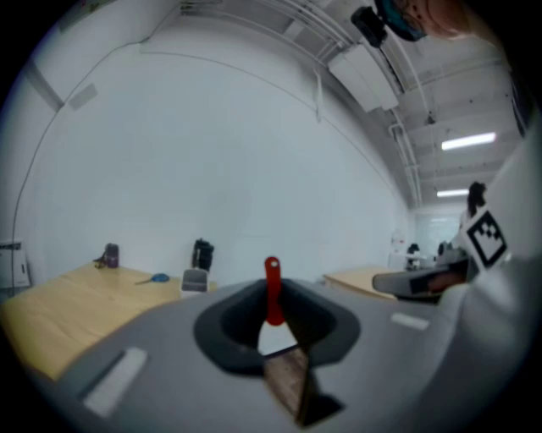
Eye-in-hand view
How far into the scene is the box near x=196, y=280, counting from the camera?
Around 404 mm
How far into the scene is point x=374, y=153, counting from the camera?
Around 1709 mm
How far into the scene is point x=381, y=176, counting from the camera?
Around 1765 mm
How far into the scene is point x=327, y=117, counting from the camera?
Around 1053 mm
How far into the scene is point x=334, y=282, counting from the camera?
Around 720 mm
How far into the scene is point x=173, y=136, counting from the camera?
Around 465 mm
What's the z-distance of point x=282, y=225 from the camera?
Around 736 mm
